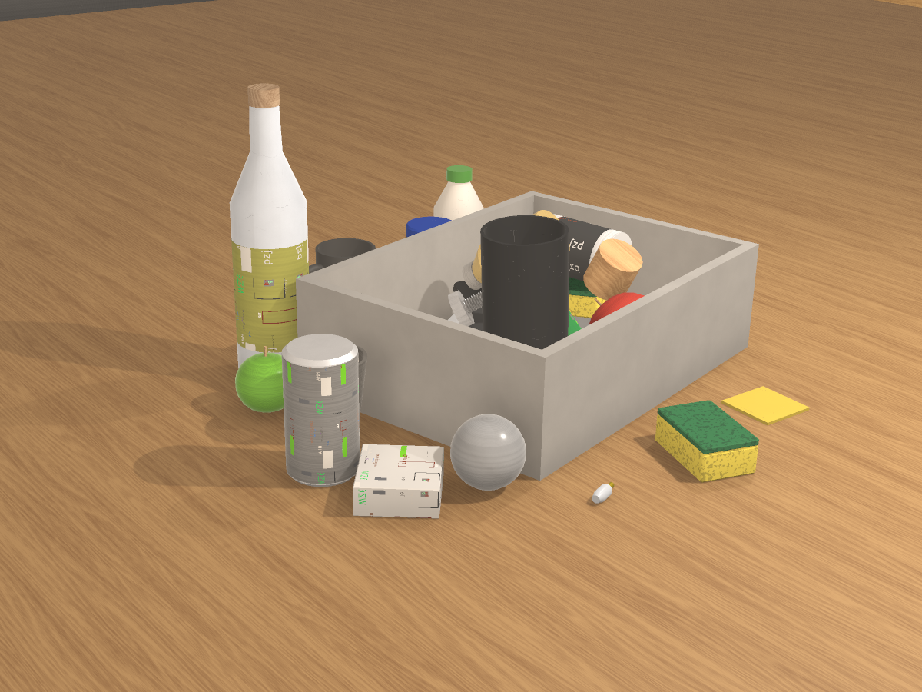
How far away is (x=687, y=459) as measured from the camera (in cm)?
122.2

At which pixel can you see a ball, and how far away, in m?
(488, 452), 1.149 m

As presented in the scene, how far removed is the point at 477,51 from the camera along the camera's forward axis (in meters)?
3.04

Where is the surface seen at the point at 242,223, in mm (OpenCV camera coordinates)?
(-213, -119, 1312)

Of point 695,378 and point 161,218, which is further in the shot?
point 161,218

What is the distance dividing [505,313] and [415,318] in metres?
0.09

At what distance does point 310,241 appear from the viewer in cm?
180.5

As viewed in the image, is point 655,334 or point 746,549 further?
point 655,334

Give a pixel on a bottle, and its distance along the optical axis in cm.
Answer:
[266, 234], 131.0 cm

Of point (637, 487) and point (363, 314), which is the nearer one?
point (637, 487)

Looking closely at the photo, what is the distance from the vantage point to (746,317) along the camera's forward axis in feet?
4.83

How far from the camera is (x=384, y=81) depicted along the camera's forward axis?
273.1 centimetres

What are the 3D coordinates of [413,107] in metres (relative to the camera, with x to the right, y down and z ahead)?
(-0.089, -0.448, 2.530)

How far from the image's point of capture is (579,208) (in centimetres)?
156.6

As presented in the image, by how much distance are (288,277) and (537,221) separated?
0.828 feet

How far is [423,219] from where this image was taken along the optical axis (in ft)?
5.07

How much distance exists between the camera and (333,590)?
103.9 centimetres

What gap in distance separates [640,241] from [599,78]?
1.34 meters

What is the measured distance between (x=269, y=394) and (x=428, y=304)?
0.26m
